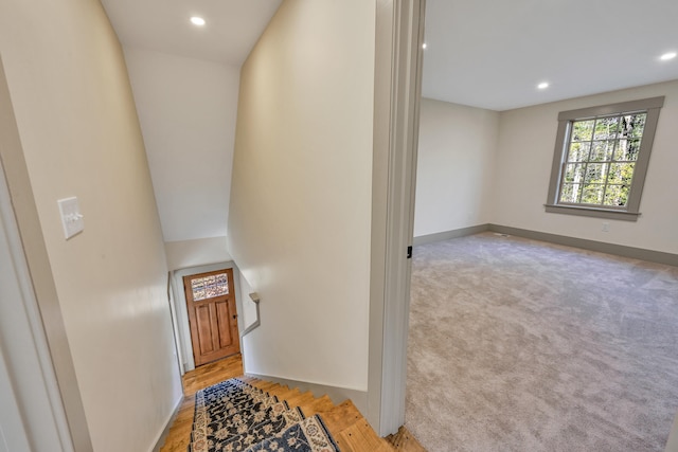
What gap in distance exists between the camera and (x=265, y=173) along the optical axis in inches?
96.8

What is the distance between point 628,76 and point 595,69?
698mm

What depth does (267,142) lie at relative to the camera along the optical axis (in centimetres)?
232

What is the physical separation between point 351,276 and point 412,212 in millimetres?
471

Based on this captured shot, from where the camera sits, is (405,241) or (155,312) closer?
(405,241)

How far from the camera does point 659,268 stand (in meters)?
3.56

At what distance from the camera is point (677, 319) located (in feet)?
7.68

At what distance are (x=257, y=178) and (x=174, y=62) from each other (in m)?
1.34

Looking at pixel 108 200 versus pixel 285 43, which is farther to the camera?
pixel 285 43

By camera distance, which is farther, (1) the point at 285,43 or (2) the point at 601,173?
(2) the point at 601,173

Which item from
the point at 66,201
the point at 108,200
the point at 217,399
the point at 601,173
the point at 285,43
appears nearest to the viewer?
the point at 66,201

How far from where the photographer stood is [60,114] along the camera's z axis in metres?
1.04

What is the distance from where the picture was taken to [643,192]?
3.83 meters

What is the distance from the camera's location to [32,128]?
823mm

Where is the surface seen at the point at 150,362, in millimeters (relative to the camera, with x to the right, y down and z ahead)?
(-1406, 1022, 1994)

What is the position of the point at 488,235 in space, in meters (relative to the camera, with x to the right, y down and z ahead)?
(3.09, 0.20, 5.50)

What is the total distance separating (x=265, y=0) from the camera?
1.78m

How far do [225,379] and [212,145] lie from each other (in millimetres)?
4175

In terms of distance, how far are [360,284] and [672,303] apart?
3499 millimetres

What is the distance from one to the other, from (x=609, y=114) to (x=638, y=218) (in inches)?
63.7

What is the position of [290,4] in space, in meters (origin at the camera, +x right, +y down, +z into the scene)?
(-0.30, -1.39, 1.68)

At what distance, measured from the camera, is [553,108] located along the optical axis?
461cm

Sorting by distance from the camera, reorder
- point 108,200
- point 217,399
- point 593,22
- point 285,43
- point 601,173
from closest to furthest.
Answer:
point 108,200, point 285,43, point 593,22, point 217,399, point 601,173
